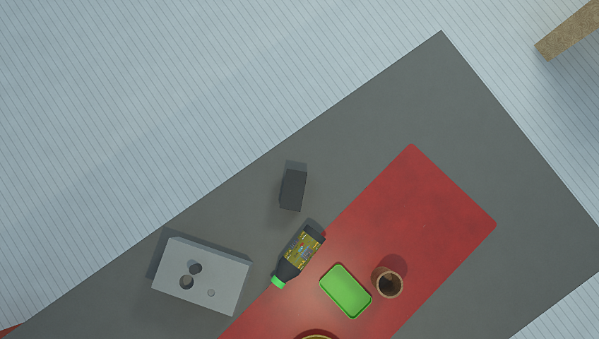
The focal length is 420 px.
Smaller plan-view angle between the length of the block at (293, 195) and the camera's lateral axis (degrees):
79
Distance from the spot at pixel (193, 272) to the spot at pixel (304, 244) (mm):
222
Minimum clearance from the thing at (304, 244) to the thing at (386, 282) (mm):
119
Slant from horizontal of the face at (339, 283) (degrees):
0
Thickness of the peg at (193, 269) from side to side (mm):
19
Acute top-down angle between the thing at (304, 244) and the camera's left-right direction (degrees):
52
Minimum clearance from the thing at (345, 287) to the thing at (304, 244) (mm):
42
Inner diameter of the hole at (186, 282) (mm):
29
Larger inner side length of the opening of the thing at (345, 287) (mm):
101
